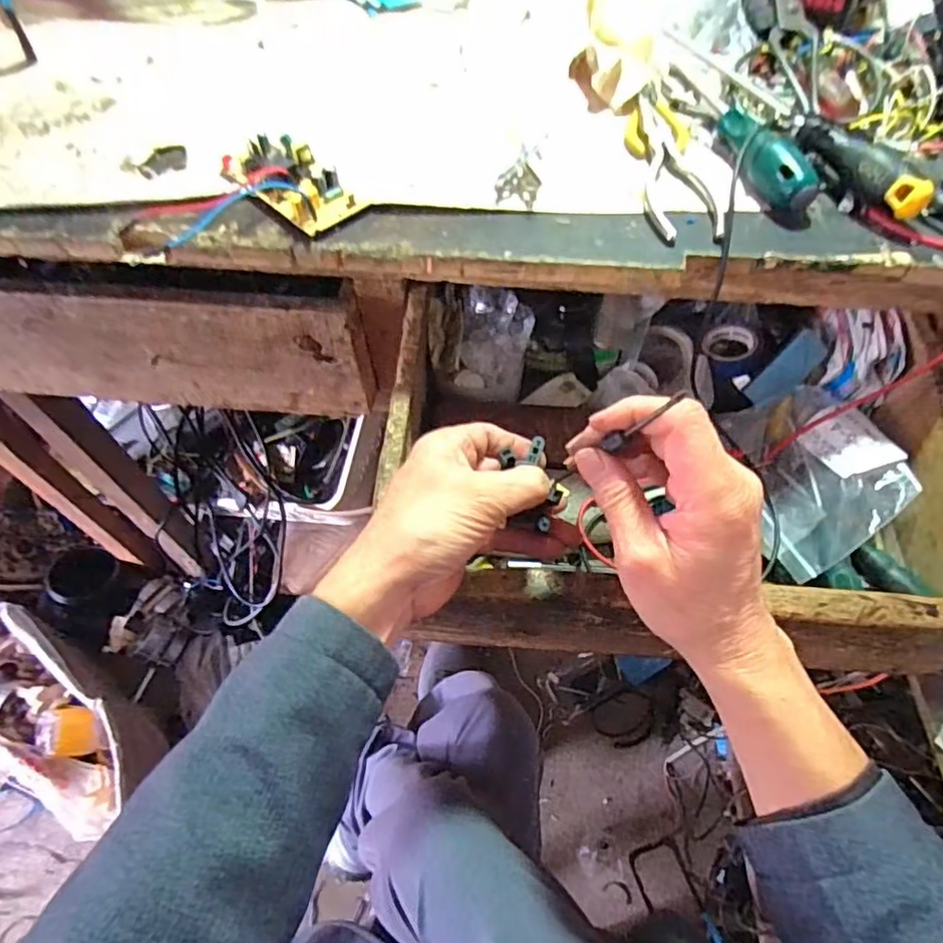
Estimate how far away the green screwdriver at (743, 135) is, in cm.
41.4
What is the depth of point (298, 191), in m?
0.380
